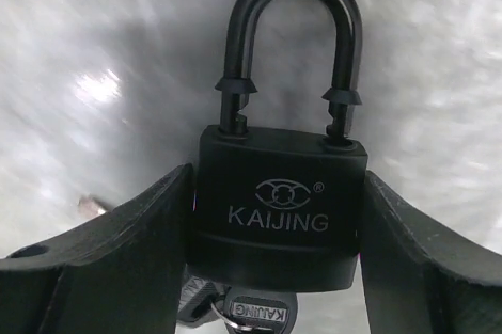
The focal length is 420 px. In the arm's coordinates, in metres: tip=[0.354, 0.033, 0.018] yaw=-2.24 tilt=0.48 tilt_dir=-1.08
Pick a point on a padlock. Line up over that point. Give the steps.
Padlock: at (273, 218)
Spot straight below the gripper: (278, 177)
Error right in the image: about -0.005 m
Error up in the image: about -0.002 m
Image right, in the arm's axes = (cos(yaw), sin(yaw)) = (cos(-2.24), sin(-2.24)) = (-0.620, -0.784)
Image up, in the arm's axes = (-sin(yaw), cos(yaw)) = (0.784, -0.620)
Move = error right * image right + error up * image up = -0.005 * (-0.620, -0.784) + (-0.002) * (0.784, -0.620) = (0.002, 0.005) m
Target = tip + move = (0.354, 0.033) + (0.002, 0.005) = (0.356, 0.038) m
Distance to move = sqrt(0.002^2 + 0.005^2) = 0.005 m
Lined up to begin with (within 0.02 m)? 0.005 < 0.02, so yes
